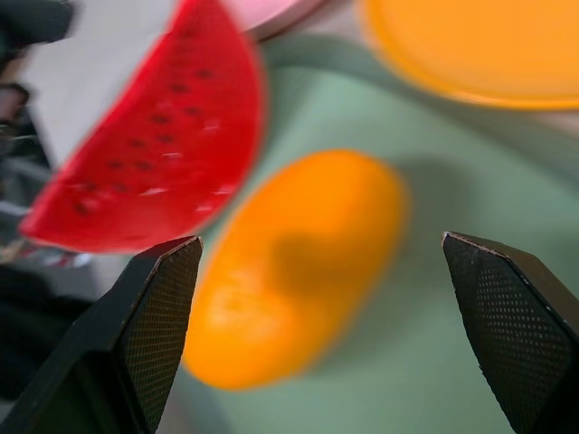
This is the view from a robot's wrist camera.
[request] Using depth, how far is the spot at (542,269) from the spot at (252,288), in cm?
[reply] 8.3
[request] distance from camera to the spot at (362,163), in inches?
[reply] 5.0
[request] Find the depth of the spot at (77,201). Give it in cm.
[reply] 16.6
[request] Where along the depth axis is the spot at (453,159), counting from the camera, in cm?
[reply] 14.8
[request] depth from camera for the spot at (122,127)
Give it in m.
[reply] 0.163
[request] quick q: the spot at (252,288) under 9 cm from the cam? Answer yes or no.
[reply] no
